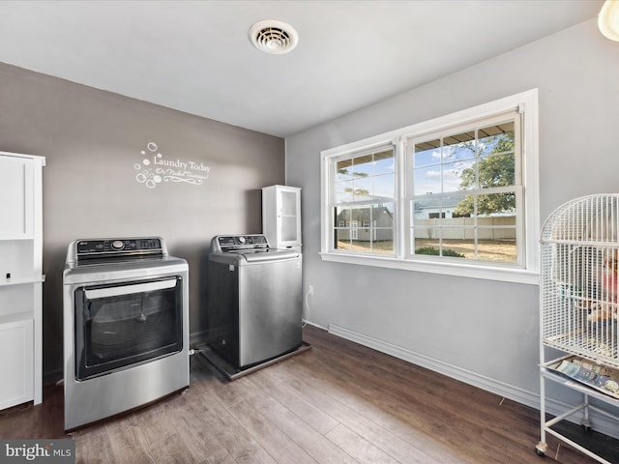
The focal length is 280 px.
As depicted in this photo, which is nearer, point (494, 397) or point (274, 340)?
point (494, 397)

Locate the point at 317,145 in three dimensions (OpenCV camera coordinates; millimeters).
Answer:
(99, -1046, 3438)

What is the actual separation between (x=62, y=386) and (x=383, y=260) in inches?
113

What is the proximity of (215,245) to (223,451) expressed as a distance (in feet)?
5.58

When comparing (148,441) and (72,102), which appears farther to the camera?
(72,102)

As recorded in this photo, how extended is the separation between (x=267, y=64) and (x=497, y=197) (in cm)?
200

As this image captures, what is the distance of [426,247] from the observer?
2572 mm

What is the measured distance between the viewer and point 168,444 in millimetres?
1628

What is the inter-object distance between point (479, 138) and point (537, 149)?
432 mm

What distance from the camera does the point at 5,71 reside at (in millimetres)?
2096

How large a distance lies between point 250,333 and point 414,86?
2.56 meters

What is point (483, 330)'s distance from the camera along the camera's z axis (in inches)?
84.9

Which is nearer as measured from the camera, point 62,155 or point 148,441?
point 148,441

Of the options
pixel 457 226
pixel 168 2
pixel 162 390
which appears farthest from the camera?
pixel 457 226

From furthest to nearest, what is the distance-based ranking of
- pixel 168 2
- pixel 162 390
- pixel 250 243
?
pixel 250 243 > pixel 162 390 > pixel 168 2

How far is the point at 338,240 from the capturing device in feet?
11.0

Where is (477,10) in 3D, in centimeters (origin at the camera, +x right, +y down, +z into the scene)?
(95, -126, 161)

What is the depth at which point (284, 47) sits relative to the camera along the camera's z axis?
191 cm

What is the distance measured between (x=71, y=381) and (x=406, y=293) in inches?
98.7

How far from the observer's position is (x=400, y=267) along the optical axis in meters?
2.64

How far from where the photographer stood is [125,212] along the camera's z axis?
2.61 metres

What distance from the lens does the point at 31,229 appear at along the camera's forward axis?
6.45 feet

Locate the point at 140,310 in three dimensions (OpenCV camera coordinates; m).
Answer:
(-1.17, 0.55, 1.97)
